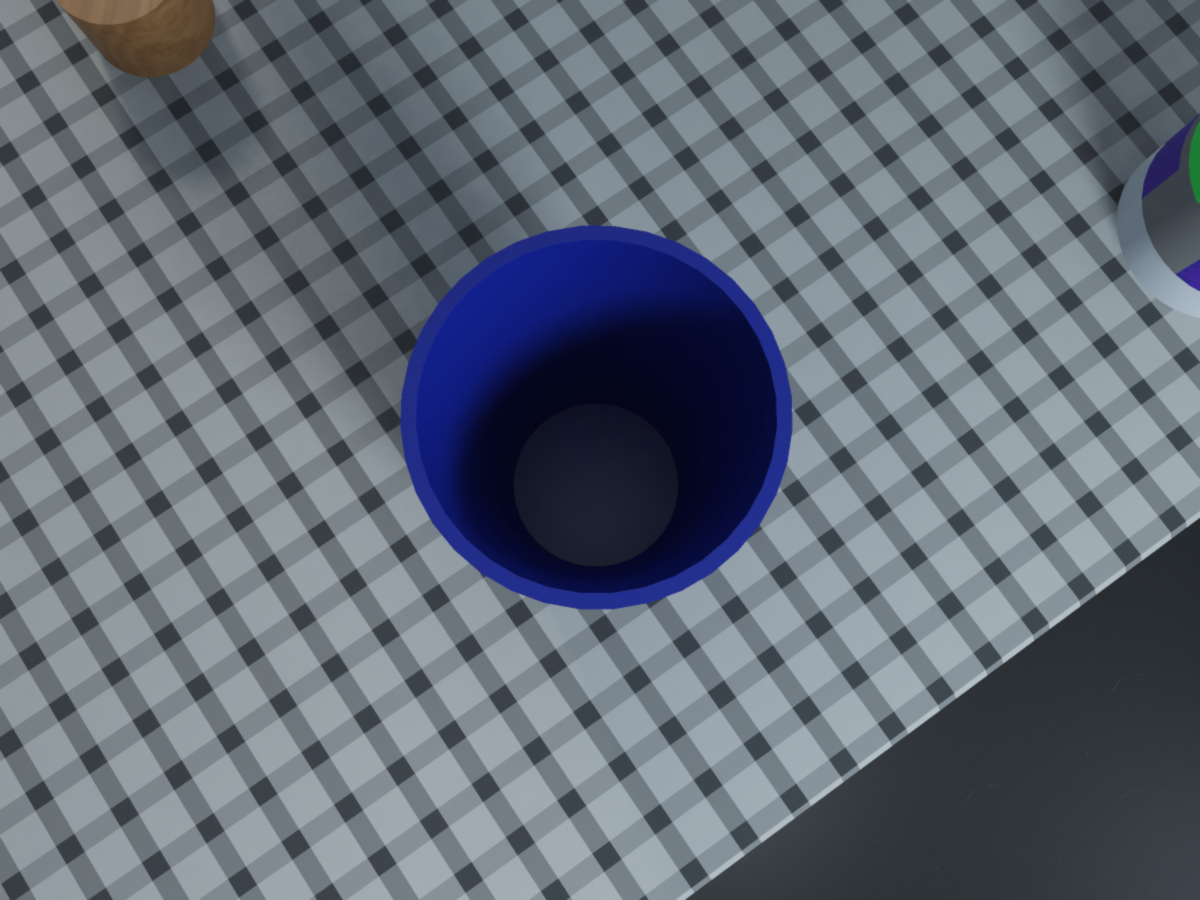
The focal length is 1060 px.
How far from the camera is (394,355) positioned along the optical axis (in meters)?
0.311

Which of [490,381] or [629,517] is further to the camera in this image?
[629,517]

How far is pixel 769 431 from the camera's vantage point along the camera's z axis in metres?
0.207

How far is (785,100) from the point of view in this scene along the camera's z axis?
0.325 m

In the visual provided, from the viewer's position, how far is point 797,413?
1.011 ft

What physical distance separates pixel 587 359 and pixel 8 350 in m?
0.175

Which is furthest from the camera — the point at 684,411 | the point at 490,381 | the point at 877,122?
the point at 877,122

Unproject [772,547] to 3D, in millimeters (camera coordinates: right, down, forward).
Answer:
(49, 28, 301)

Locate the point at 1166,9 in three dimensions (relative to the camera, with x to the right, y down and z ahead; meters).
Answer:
(0.177, -0.138, 0.331)

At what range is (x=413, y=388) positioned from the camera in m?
0.203

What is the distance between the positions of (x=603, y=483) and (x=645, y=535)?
1.9 cm

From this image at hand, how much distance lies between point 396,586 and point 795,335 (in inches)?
5.38

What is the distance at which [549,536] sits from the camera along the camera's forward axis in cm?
29.8

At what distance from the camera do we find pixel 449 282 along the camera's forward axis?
314 mm

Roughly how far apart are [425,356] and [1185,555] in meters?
1.211

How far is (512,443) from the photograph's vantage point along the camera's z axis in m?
0.289

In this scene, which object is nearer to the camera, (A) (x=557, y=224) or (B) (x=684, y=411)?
(B) (x=684, y=411)
